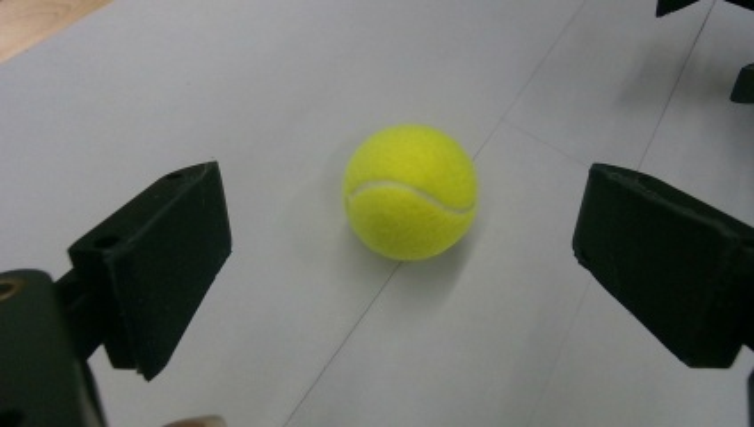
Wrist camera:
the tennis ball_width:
6.1 cm
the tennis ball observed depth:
16.2 cm
